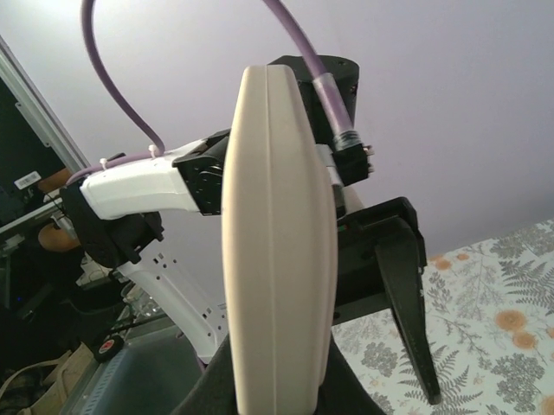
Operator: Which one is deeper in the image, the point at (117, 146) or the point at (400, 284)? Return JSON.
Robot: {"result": "point at (117, 146)"}
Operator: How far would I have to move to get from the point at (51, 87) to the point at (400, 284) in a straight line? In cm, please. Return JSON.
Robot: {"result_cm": 79.0}
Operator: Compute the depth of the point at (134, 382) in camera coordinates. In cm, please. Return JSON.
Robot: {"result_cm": 82.1}
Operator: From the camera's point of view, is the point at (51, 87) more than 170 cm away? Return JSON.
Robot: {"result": false}
